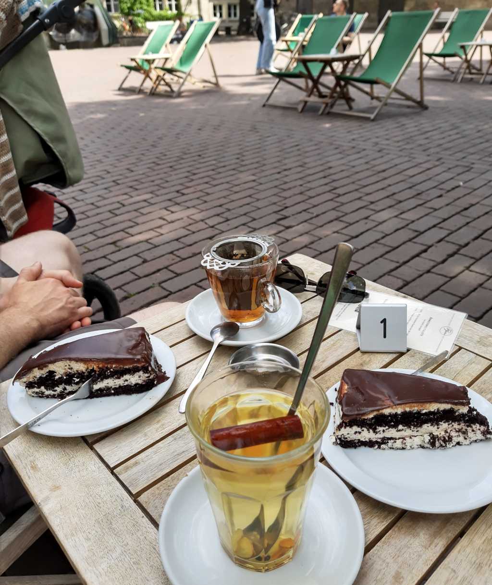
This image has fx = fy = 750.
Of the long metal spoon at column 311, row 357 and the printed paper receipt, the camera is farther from the printed paper receipt.
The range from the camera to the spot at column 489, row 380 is 71.2 cm.
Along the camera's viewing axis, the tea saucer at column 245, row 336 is 78.0 cm out.
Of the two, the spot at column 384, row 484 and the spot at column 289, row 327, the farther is the spot at column 289, row 327.
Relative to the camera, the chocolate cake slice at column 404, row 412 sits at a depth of 63.1 cm.
